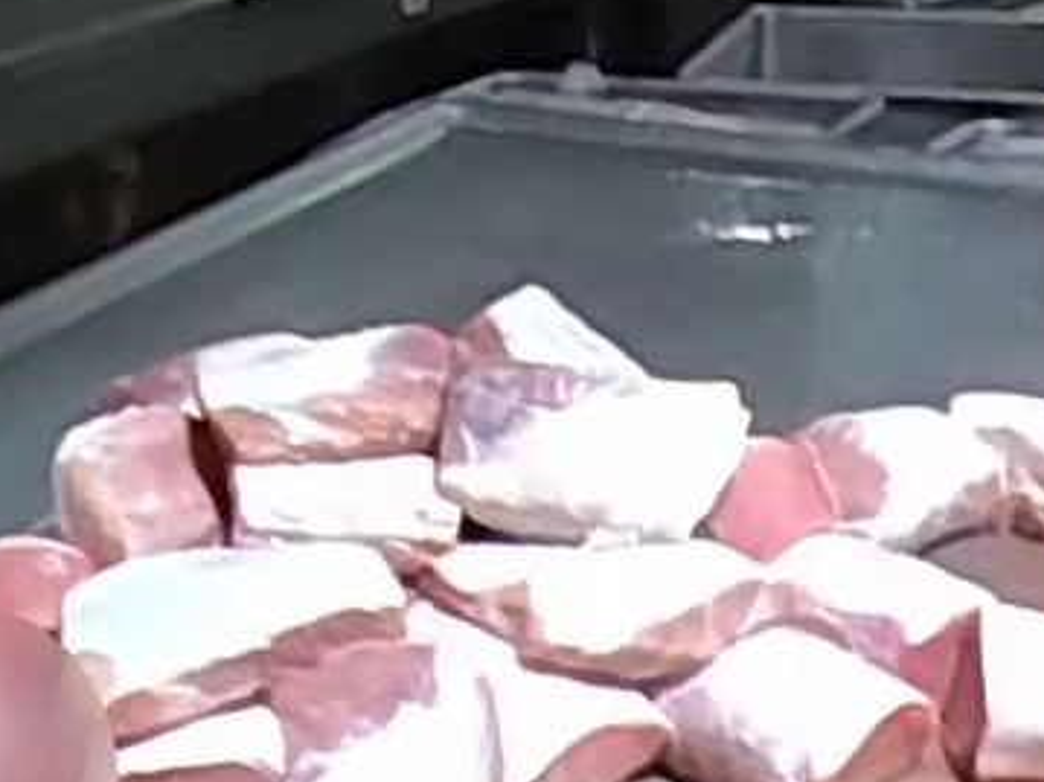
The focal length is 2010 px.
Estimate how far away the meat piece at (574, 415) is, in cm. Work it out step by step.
Edges: (452, 379), (713, 509)
Actual span ≈ 17.4 cm
Span in pixels = √((713 - 452)² + (509 - 379)²) = 292 px
Distance = focal length · actual span / span in pixels = 2010 · 17.4 / 292 = 119.8 cm
